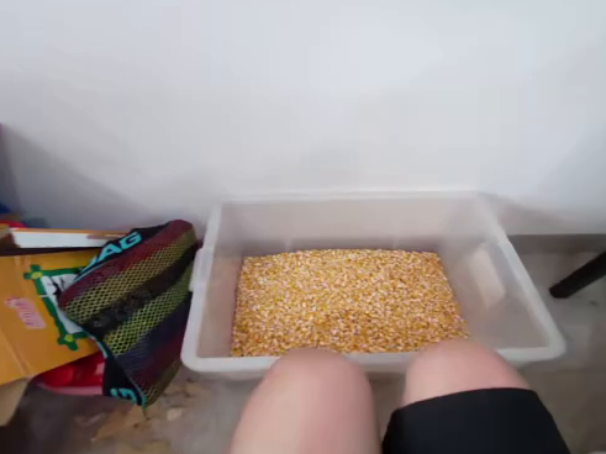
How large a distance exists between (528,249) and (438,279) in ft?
1.089

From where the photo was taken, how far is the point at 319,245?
35.02 inches

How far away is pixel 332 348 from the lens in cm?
69.6

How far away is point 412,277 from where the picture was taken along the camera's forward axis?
852 millimetres

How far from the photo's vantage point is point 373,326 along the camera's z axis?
2.376 ft

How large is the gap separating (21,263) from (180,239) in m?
0.240

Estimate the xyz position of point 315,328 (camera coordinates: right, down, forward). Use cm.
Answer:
(2.4, 24.6, 72.4)

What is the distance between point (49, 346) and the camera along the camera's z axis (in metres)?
0.530

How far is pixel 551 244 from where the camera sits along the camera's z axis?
3.195ft

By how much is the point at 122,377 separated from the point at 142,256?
231 millimetres

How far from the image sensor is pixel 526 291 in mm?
571

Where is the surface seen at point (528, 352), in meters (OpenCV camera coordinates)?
(0.296, 0.218, 0.512)

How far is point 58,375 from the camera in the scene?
1.772ft

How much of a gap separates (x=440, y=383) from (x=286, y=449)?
15.1cm

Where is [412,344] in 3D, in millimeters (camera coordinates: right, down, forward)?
(201, 282, 719)

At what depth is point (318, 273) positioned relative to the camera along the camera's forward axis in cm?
82.0

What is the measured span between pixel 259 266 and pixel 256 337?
0.212 m
